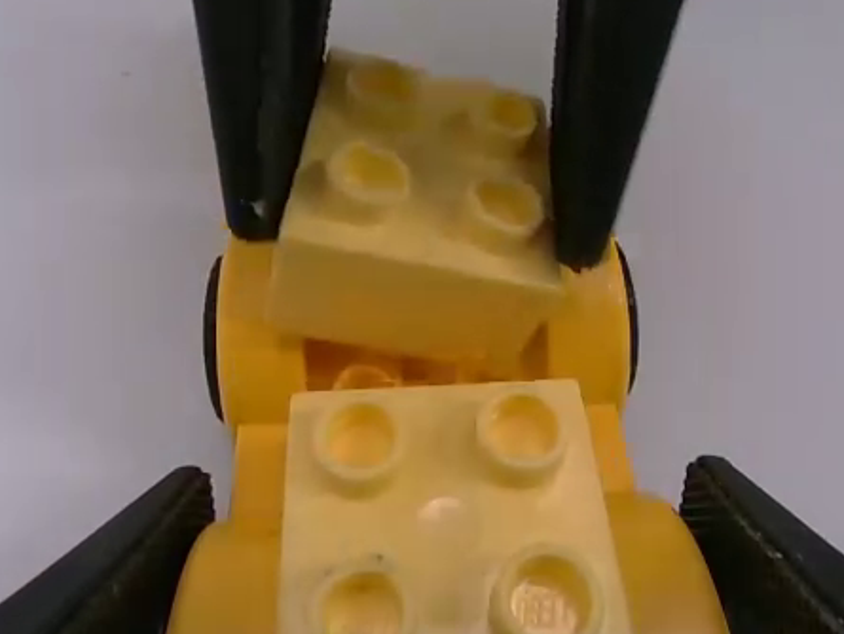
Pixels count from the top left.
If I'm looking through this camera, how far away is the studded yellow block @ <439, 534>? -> Approximately 6.8 centimetres
